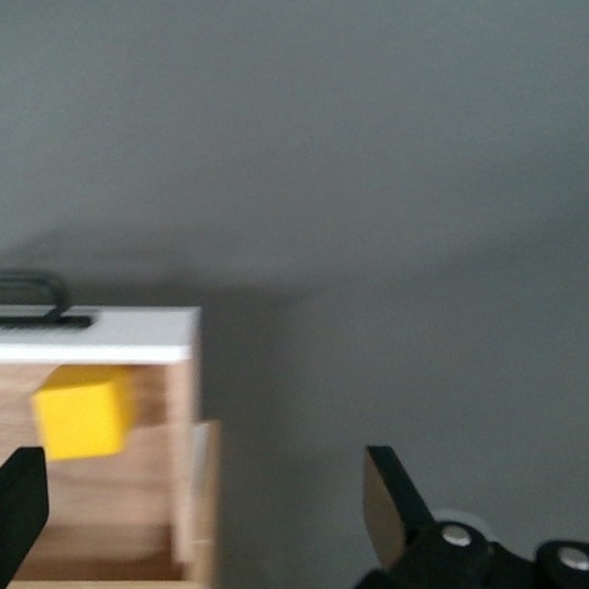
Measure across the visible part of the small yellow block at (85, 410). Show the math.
True span ~ 6.1 cm
Endpoints: (35, 416), (131, 405)
Apparent span = sqrt((131 - 35)**2 + (416 - 405)**2) = 97 px
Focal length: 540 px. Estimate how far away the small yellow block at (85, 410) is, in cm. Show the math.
Distance = focal length * true span / apparent span = 540 * 6.1 / 97 = 34.0 cm
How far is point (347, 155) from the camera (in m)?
0.463
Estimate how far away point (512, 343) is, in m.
0.509
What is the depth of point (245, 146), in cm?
46.0
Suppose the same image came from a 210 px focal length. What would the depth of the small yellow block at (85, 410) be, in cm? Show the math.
Distance = focal length * true span / apparent span = 210 * 6.1 / 97 = 13.2 cm
